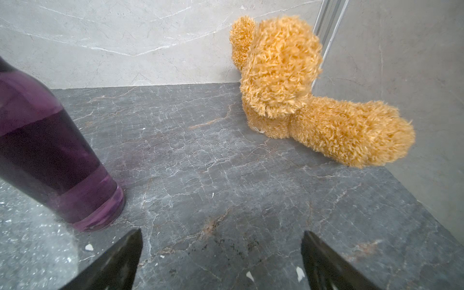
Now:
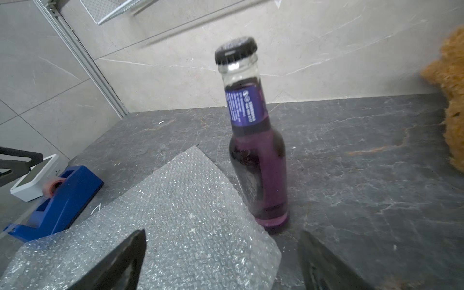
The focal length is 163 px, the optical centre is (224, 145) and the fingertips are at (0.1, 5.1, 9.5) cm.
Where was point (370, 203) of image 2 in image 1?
[201, 165]
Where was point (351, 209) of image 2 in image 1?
[186, 175]
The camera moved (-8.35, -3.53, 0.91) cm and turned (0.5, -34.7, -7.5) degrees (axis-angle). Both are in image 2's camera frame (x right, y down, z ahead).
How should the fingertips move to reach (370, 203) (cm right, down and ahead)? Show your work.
In image 1: (201, 165)
Lens distortion: small
Corrected for the turn = (201, 165) rotated by (-0.5, 34.7, 7.5) degrees = (303, 172)
Disparity in x = 303 - 370 = -67 px
Pixels from centre = 303 - 224 = 79 px
Depth = (focal length × move right - pixels from centre × move ahead) / disparity = (163 × (-8.35) - 79 × 0.91) / (-67) = (-1361.05 - 71.89) / (-67) = -1432.94 / (-67) = 21.4 cm
Right of the camera ≈ 19.3 cm
Down from the camera ≈ 7.2 cm
From the fingertips = (right, down, depth) - fingertips = (19.3, 7.2, 21.4) - (0.1, 5.1, 9.5) = (19.2, 2.1, 11.9) cm
Between the fingers? no
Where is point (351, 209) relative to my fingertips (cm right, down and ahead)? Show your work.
In image 1: (186, 175)
Lens distortion: small
Corrected for the turn = (186, 175) rotated by (-0.5, 34.7, 7.5) degrees = (284, 179)
Disparity in x = 284 - 351 = -67 px
Pixels from centre = 284 - 224 = 60 px
Depth = (focal length × move right - pixels from centre × move ahead) / disparity = (163 × (-8.35) - 60 × 0.91) / (-67) = (-1361.05 - 54.6) / (-67) = -1415.65 / (-67) = 21.1 cm
Right of the camera ≈ 16.5 cm
Down from the camera ≈ 7.8 cm
From the fingertips = (right, down, depth) - fingertips = (16.5, 7.8, 21.1) - (0.1, 5.1, 9.5) = (16.4, 2.7, 11.6) cm
Between the fingers? no
